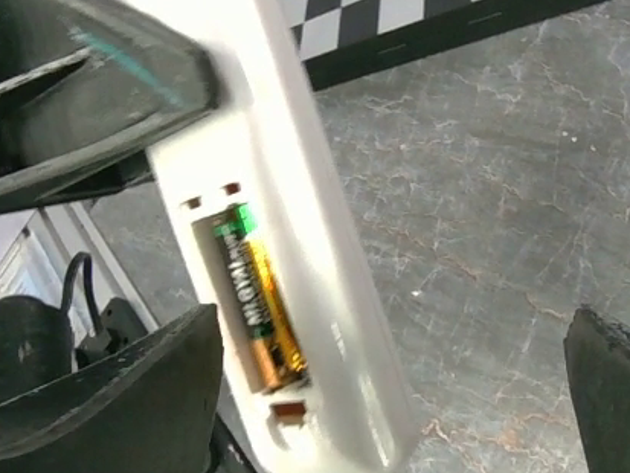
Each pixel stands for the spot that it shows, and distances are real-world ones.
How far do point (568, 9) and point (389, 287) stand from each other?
0.681 feet

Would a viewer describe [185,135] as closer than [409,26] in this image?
Yes

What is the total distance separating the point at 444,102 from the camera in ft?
1.44

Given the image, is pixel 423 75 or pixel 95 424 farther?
pixel 423 75

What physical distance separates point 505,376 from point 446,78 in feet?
0.68

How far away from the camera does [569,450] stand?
12.45 inches

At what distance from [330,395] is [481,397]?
0.23 m

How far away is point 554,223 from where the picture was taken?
1.181 feet

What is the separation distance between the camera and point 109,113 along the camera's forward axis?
0.16 meters

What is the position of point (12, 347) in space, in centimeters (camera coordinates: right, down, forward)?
(-18.2, 6.8, 42.8)

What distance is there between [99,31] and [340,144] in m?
0.34

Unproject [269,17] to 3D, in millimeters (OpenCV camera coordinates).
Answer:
(-10, -48, 148)

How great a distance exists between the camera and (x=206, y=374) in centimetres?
13.6

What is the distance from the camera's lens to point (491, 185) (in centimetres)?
39.5

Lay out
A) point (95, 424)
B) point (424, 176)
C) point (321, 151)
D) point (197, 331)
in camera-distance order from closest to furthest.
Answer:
point (95, 424) < point (197, 331) < point (321, 151) < point (424, 176)

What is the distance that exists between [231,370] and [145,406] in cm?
6.2

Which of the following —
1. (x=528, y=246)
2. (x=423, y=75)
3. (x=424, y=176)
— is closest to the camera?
(x=528, y=246)

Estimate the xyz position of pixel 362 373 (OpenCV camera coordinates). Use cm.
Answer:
(1.1, 3.1, 14.9)

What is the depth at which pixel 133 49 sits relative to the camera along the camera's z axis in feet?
0.49

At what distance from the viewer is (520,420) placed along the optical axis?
337mm

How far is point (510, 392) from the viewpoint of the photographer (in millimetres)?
346

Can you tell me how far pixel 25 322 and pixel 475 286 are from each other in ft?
0.93
